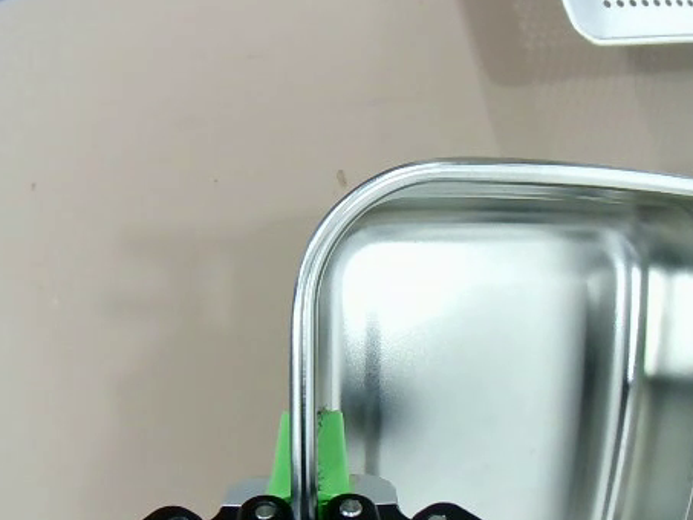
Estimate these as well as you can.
**i need the depth for point (291, 13)
Use centimetres. Answer in a sentence.**
The range from the camera to point (291, 13) is 31.4 cm.

**Compute the depth of point (268, 334) in camera coordinates. Use centimetres. Answer in a sentence.**
From where the picture was taken, point (268, 334) is about 30.9 cm away.

**How far off is point (89, 52) from whoever took this picture? Use centimetres. Answer in a sentence.**
Measured from the camera, point (89, 52) is 30.9 cm away.

**What's the distance from my viewpoint to point (124, 507)? Use centimetres. Answer in a sentence.**
The estimated depth of point (124, 507) from the camera is 30.3 cm.

